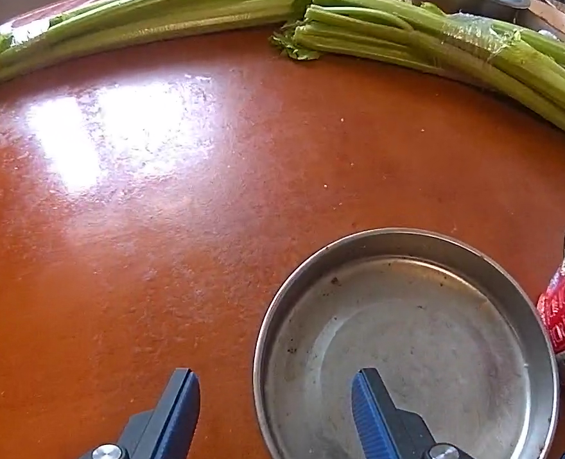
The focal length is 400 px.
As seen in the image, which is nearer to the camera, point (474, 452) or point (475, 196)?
point (474, 452)

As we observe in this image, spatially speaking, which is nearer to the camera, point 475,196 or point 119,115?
point 475,196

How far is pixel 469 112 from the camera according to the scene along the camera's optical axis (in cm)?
27.7

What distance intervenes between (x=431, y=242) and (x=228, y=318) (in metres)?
0.10

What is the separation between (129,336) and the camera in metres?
0.17

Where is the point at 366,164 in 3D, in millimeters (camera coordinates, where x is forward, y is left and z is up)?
(233, -50, 40)

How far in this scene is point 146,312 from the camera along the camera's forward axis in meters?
0.17

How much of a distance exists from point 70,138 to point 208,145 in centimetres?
10.0

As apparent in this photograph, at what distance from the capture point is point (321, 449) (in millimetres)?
140

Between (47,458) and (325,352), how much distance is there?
0.14 m

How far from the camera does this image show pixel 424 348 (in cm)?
16.7

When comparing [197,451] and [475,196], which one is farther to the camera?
[475,196]

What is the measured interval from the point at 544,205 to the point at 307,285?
0.602ft

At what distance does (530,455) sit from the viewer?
122mm

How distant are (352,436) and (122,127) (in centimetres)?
23.0

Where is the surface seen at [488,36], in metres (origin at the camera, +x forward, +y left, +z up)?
(0.255, -0.161, 0.158)

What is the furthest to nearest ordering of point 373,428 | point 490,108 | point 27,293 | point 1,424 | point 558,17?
point 558,17
point 490,108
point 27,293
point 1,424
point 373,428

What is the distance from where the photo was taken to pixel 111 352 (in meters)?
0.16

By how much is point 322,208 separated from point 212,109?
0.355 ft

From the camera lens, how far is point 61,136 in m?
0.24

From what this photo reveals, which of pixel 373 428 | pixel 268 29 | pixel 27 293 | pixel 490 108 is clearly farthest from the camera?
pixel 268 29

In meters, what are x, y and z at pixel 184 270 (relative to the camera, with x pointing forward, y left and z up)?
(0.186, 0.047, -0.019)

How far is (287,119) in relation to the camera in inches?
9.97
